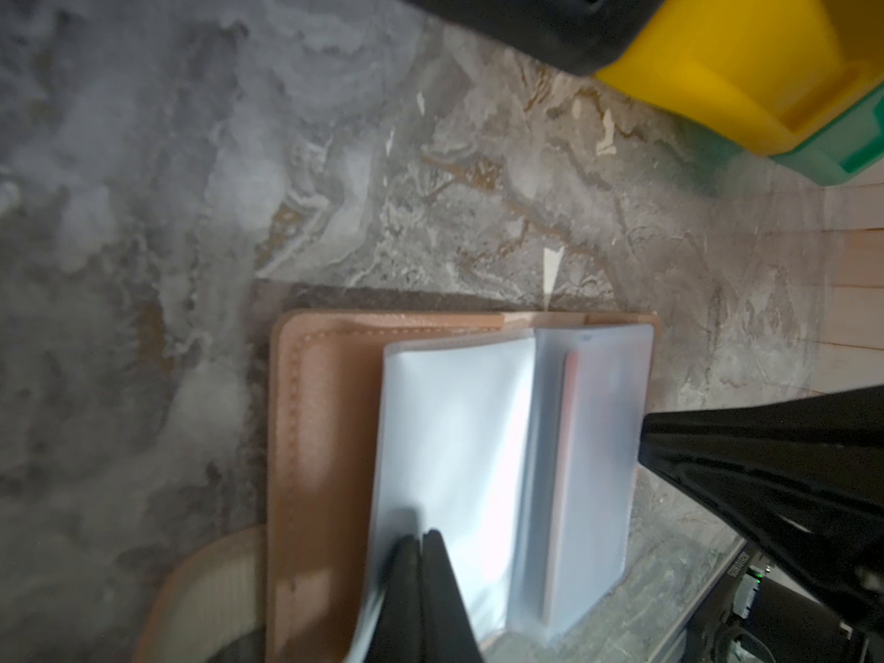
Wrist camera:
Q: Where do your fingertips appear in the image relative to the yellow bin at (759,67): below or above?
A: Below
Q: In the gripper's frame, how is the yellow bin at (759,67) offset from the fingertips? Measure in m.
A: Right: 0.084 m, then up: 0.103 m, then forward: 0.048 m
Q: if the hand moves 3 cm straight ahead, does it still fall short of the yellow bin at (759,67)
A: Yes
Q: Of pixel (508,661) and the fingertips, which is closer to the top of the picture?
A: The fingertips
